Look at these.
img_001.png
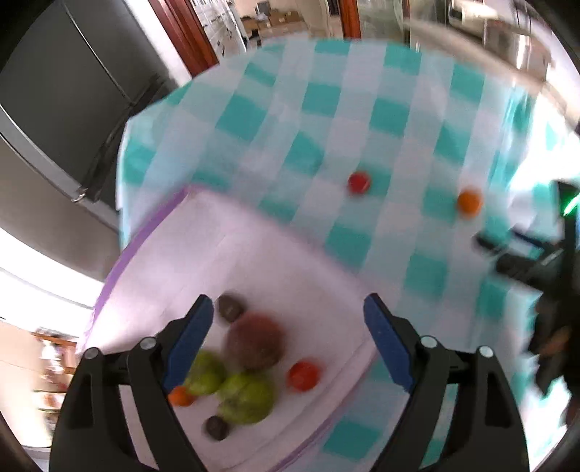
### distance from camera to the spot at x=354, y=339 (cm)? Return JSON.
{"answer_cm": 22.4}

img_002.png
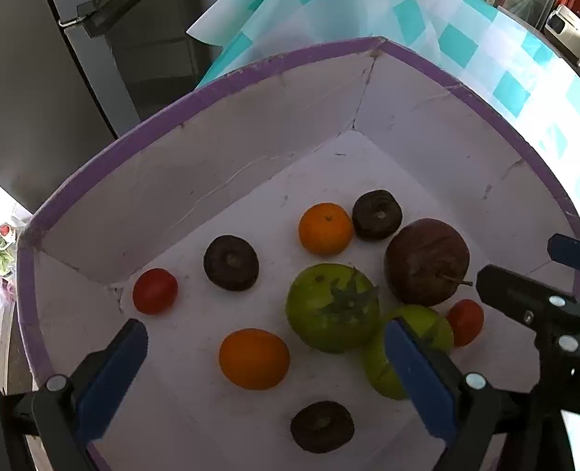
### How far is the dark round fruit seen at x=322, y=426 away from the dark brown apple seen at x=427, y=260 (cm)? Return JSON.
{"answer_cm": 12.8}

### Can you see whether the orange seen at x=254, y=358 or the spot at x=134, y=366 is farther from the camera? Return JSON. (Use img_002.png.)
{"answer": "orange seen at x=254, y=358"}

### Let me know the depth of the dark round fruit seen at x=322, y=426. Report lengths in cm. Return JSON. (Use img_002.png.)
{"answer_cm": 15.6}

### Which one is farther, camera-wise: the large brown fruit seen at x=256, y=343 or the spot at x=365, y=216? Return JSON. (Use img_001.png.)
{"answer": "spot at x=365, y=216"}

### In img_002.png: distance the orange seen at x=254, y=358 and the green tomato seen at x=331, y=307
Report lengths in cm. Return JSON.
{"answer_cm": 5.4}

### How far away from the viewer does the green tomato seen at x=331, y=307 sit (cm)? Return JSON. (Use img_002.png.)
{"answer_cm": 15.8}

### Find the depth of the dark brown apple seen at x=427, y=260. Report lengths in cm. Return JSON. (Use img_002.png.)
{"answer_cm": 17.7}

